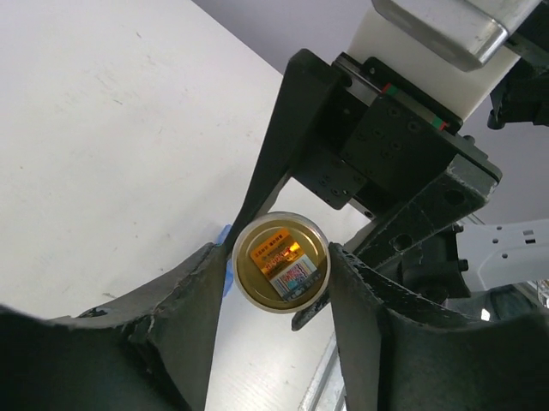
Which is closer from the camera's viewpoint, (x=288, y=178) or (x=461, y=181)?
(x=461, y=181)

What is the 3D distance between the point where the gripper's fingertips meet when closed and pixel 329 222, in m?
0.369

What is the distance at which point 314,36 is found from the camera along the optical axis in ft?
1.980

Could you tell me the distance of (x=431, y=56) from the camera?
129 millimetres

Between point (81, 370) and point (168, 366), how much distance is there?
0.091ft

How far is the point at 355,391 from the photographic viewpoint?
0.089 meters

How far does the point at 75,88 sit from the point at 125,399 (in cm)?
48.2

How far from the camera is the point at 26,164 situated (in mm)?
366

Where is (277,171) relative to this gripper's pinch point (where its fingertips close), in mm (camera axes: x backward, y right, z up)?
(-19, 1, 37)

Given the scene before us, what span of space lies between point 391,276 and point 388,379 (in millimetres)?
384

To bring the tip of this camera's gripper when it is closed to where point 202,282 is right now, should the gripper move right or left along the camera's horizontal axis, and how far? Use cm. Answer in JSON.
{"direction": "left", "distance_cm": 2.2}

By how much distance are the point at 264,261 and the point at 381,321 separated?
7.3 cm

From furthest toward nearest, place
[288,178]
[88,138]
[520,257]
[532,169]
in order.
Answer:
[532,169], [88,138], [520,257], [288,178]

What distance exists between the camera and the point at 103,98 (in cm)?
44.6

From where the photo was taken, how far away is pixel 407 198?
0.565ft

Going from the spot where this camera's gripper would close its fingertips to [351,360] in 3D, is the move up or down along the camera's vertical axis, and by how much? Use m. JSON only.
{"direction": "down", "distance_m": 0.025}

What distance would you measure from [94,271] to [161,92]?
28.0 centimetres

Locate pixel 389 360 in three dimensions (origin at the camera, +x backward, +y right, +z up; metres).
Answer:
(-0.063, 0.022, -0.029)

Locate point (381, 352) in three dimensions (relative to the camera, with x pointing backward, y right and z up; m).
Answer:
(-0.067, 0.021, -0.029)

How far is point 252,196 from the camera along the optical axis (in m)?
0.177

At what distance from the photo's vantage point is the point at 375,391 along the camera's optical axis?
0.072 m

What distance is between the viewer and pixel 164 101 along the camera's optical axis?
19.12 inches

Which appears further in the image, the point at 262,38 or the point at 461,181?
the point at 262,38

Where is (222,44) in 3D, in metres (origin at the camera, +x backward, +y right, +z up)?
(-0.602, -0.094, 0.297)

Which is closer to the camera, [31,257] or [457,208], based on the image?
[457,208]

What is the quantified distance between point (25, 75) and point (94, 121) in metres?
0.099

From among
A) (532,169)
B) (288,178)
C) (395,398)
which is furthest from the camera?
(532,169)
